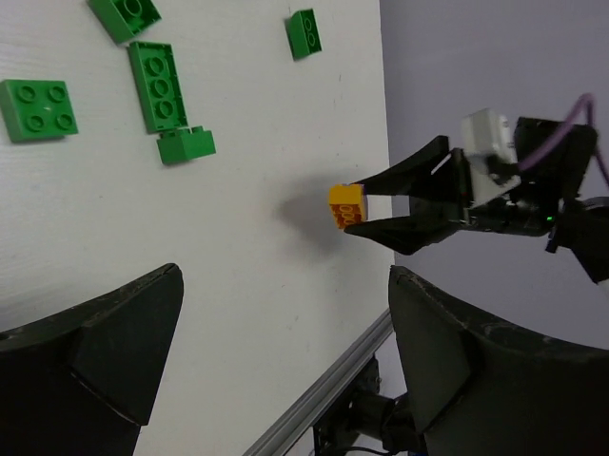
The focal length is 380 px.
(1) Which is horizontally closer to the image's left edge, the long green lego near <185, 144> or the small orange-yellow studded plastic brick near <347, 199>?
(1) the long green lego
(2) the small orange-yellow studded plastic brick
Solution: 1
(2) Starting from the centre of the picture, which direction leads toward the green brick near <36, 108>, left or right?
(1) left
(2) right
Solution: 1
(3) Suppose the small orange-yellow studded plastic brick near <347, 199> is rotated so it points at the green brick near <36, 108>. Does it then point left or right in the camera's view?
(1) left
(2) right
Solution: 1
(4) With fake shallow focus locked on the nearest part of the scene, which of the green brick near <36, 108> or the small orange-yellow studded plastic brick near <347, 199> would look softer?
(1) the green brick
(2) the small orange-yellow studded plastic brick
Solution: 2
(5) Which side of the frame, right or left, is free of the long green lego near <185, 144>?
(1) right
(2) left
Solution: 1
